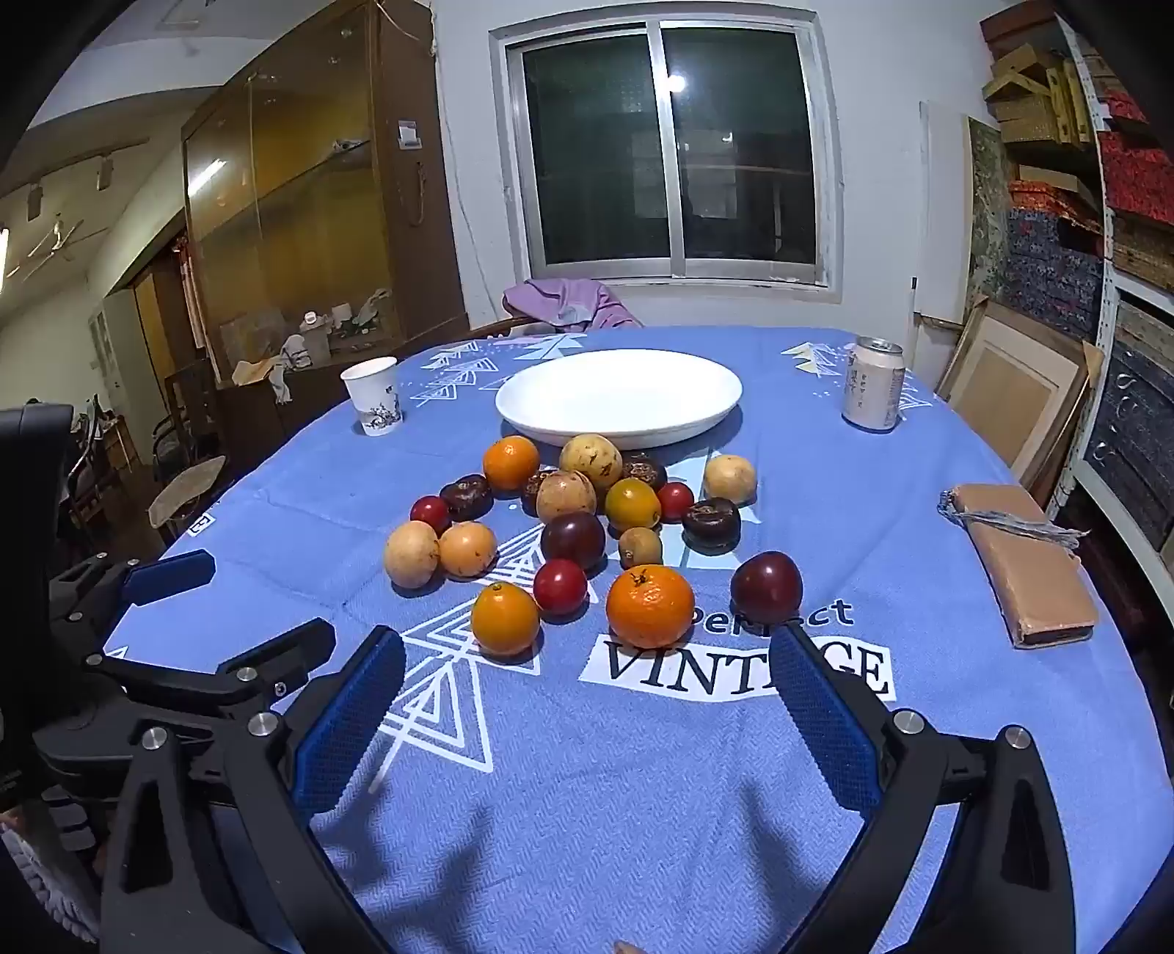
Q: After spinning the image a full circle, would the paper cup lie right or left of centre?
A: Left
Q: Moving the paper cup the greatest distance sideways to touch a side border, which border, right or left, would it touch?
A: Right
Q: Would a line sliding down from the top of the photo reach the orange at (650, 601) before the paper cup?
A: No
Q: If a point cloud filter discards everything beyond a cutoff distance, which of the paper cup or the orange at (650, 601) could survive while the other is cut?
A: The orange
